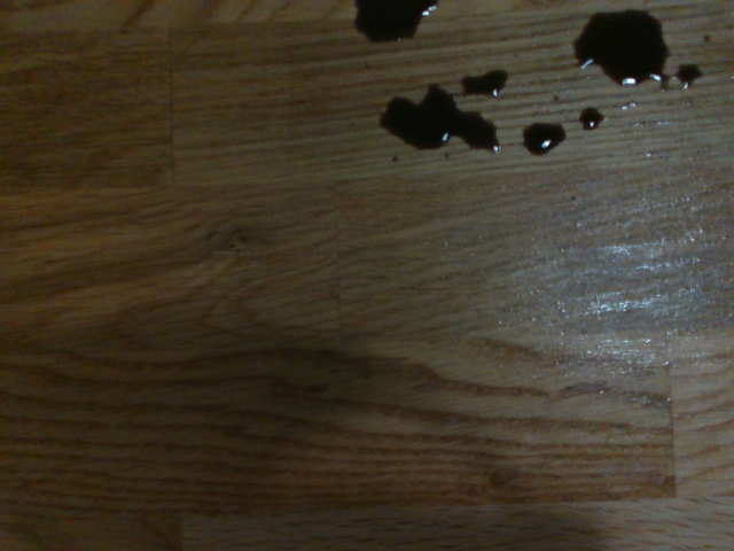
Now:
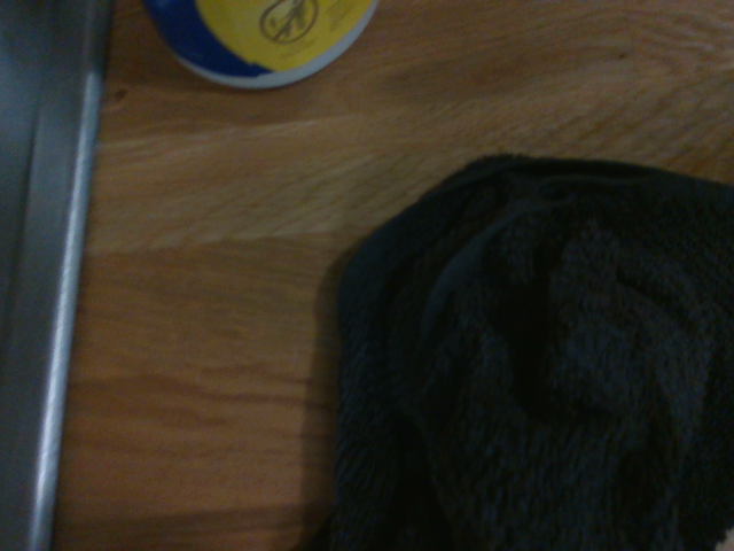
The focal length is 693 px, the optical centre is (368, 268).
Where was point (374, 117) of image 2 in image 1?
out of view
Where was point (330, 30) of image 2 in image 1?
out of view
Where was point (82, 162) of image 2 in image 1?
out of view
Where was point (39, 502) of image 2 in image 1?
out of view
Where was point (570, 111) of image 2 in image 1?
out of view
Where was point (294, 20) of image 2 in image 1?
out of view
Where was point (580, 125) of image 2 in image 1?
out of view
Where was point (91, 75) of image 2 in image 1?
out of view
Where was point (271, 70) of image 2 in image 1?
out of view
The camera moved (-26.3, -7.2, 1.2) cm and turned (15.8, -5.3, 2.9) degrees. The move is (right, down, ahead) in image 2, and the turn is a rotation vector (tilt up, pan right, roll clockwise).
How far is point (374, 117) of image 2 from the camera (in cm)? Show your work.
Same point in image 1: out of view, so can't triangulate
Depth by eye ≈ 27.8 cm
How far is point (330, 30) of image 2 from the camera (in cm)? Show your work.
Same point in image 1: out of view, so can't triangulate
Depth by eye ≈ 26.7 cm
